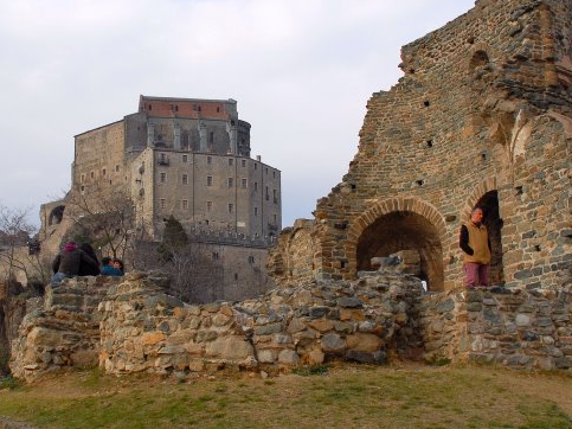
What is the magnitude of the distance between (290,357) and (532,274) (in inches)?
223

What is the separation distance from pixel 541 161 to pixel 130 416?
8.82 m

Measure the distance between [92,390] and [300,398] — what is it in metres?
3.84

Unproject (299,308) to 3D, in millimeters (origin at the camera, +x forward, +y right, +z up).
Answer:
(12091, 174, -1290)

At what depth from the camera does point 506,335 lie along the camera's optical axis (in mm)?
11789

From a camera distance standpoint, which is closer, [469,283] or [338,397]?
[338,397]

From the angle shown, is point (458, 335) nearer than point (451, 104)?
Yes

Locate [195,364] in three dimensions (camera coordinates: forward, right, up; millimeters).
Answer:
(12111, -1244, -2066)

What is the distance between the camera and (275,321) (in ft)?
39.4

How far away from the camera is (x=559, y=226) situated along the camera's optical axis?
14947 mm

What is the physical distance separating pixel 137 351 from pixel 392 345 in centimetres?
365

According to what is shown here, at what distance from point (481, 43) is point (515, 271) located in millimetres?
6519

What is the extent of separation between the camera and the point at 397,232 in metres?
22.6

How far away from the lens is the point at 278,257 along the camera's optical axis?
76.9 feet

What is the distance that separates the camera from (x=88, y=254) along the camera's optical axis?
16546 millimetres

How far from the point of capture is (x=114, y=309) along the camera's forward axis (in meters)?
13.6

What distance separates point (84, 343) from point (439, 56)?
11.6 meters

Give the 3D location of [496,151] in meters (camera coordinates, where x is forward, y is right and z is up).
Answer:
(18.24, 4.30, 1.29)

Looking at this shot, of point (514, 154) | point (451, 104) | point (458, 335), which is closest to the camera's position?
point (458, 335)

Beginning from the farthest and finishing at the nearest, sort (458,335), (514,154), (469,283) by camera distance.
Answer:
(514,154)
(469,283)
(458,335)

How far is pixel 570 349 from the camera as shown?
12.2 metres

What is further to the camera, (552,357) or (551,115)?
(551,115)

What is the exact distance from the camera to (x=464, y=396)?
10208 millimetres
